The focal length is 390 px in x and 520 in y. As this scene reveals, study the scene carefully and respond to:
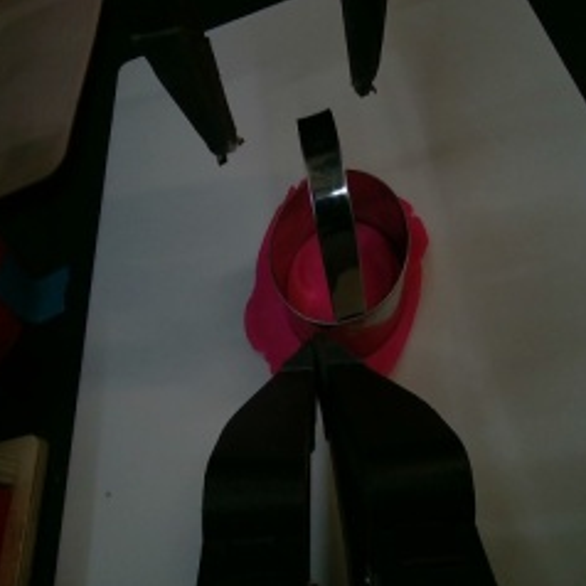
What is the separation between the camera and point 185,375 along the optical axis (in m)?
0.177

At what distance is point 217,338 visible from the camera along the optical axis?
0.593ft

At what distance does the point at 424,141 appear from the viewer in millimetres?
196

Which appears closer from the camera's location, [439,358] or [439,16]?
[439,358]

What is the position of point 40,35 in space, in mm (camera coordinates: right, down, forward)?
(-219, -167, 333)

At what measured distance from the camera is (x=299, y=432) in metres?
0.082

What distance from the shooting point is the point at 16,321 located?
206mm

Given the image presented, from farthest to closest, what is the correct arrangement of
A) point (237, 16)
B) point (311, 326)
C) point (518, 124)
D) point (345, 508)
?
1. point (237, 16)
2. point (518, 124)
3. point (311, 326)
4. point (345, 508)

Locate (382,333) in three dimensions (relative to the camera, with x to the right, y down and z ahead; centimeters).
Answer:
(3.4, 1.2, 14.6)

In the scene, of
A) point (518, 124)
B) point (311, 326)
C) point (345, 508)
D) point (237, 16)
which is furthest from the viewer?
point (237, 16)

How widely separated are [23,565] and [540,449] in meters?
0.205

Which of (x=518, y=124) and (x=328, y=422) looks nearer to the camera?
(x=328, y=422)

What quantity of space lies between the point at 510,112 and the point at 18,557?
271 mm

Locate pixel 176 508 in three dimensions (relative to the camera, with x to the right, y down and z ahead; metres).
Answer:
(-0.047, 0.066, 0.156)

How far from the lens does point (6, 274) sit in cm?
20.1

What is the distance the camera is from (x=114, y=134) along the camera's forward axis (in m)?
0.255

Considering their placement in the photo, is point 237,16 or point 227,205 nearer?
point 227,205

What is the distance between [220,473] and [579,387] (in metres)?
0.136

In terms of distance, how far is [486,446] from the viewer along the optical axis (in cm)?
13.8

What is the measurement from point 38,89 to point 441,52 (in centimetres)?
29.6

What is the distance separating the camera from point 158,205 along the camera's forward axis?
0.222 meters

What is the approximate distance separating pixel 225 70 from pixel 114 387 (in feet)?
0.546

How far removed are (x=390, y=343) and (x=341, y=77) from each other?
0.439 ft
